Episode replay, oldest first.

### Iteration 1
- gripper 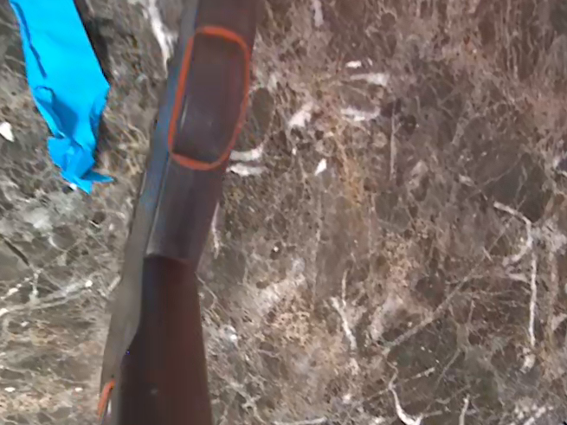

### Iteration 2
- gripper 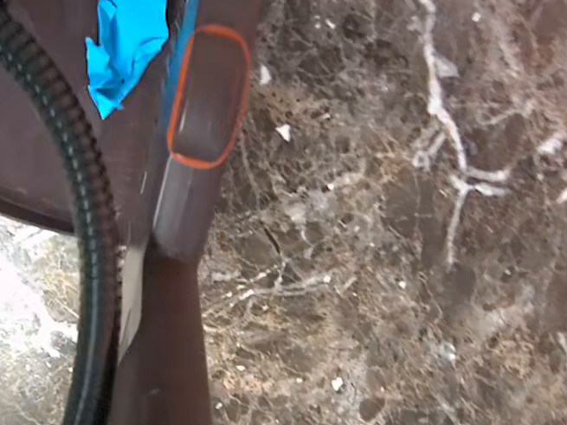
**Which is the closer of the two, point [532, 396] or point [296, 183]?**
point [296, 183]

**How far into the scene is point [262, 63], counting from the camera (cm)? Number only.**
29.3

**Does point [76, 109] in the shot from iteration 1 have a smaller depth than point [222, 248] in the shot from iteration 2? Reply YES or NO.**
YES.

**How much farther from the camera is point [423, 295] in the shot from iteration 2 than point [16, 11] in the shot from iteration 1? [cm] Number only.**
13.7

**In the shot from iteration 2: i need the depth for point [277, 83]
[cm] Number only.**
29.8

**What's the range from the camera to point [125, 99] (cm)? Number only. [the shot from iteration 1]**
25.7

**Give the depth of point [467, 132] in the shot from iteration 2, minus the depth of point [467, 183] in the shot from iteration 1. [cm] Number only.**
-5.1

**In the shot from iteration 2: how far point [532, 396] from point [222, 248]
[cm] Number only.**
22.7

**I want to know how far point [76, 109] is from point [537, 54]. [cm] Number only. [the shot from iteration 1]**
26.1

